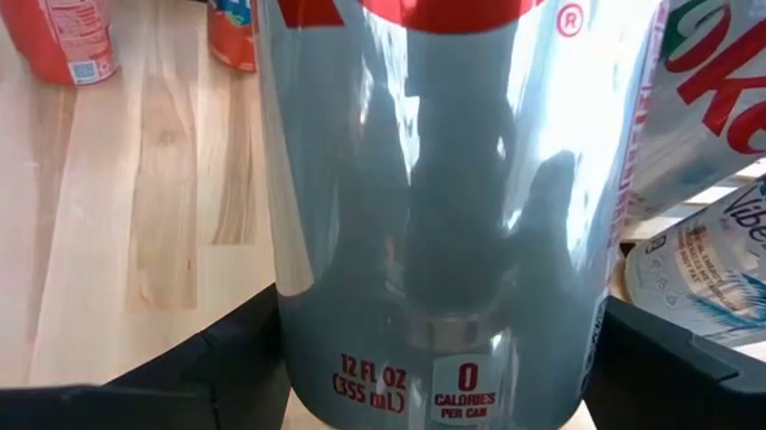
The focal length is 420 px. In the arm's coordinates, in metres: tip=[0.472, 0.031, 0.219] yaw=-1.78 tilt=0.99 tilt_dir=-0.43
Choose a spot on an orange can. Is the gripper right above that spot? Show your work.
Orange can: pixel (236, 26)
Where the gripper would land: (442, 301)
Offset right in the image ≈ -0.113 m
Offset up in the image ≈ 0.294 m
Image right, in the arm's axes = (cos(yaw), sin(yaw)) = (cos(-1.78), sin(-1.78)) = (-0.208, -0.978)
Image up, in the arm's axes = (-sin(yaw), cos(yaw)) = (0.978, -0.208)
Move = offset right × image right + offset up × image up = -0.113 × (-0.208, -0.978) + 0.294 × (0.978, -0.208) = (0.311, 0.049) m
Goal = tip + move = (0.472, 0.031) + (0.311, 0.049) = (0.783, 0.080) m
Length of the move = √(0.311² + 0.049²) = 0.315 m
Lined up (within 0.02 m)? 0.315 ≥ 0.02, so no
